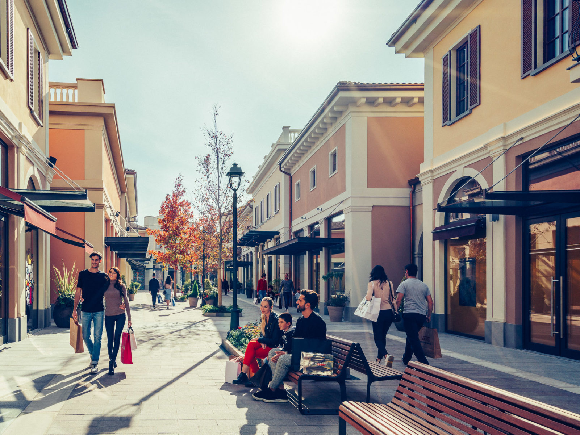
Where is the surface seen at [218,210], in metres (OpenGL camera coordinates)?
(-3.31, 0.32, -24.19)

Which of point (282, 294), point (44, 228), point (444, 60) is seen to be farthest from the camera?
point (282, 294)

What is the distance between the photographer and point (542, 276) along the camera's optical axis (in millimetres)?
10202

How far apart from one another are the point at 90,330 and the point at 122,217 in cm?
2795

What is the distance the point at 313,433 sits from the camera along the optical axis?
4948mm

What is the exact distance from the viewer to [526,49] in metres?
10.4

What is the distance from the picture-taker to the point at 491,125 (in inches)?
461

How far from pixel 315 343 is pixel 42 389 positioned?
3476mm

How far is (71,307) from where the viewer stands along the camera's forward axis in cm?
1375

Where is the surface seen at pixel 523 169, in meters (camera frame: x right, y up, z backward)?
(4.85, 0.99, -10.96)

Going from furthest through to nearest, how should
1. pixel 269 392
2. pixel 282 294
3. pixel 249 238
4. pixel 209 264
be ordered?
pixel 209 264 > pixel 249 238 > pixel 282 294 > pixel 269 392

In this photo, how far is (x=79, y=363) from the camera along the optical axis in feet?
28.2

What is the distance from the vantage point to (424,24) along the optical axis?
45.8 ft

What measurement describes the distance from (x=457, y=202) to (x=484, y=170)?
1109 mm

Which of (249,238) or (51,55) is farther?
(249,238)

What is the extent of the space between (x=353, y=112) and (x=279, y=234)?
13.8 metres

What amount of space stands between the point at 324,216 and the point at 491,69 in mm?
10197

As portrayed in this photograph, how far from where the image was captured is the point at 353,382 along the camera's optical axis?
7.17 meters

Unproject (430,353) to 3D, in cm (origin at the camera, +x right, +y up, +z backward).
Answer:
(217, -211, -815)

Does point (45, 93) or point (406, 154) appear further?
point (406, 154)

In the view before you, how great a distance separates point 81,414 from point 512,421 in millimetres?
4299

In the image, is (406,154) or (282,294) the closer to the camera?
(406,154)

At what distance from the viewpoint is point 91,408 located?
5.67 metres
